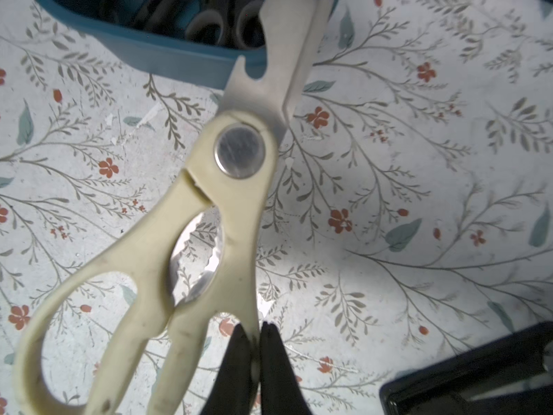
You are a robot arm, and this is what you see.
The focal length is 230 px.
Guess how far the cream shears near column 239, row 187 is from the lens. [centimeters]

8.7 cm

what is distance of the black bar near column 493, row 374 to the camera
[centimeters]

19.9 cm

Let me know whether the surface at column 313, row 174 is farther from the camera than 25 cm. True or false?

false

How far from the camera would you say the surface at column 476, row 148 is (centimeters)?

19.9 cm

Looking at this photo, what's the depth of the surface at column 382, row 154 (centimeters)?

19.1 cm

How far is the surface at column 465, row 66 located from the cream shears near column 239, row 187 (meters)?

0.220 m

